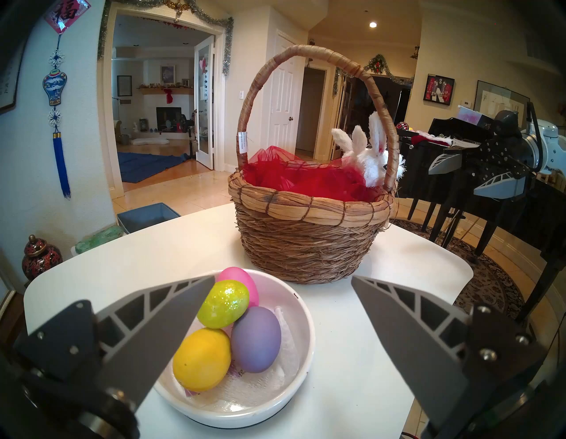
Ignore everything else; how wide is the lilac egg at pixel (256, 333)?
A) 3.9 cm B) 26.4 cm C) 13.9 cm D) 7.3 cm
A

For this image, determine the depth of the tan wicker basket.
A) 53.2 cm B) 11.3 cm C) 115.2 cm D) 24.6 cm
D

